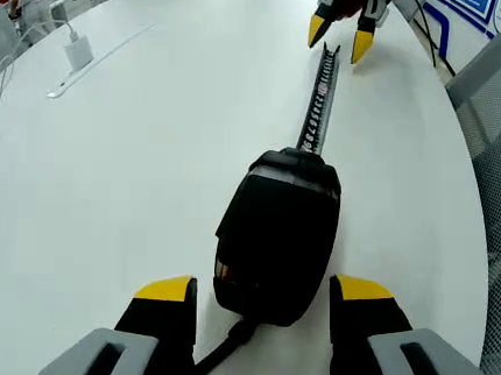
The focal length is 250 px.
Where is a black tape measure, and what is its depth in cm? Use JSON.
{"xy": [280, 223], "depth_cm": 8.5}
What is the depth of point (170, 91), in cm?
26.5
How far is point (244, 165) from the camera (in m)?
0.20
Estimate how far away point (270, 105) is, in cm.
25.3
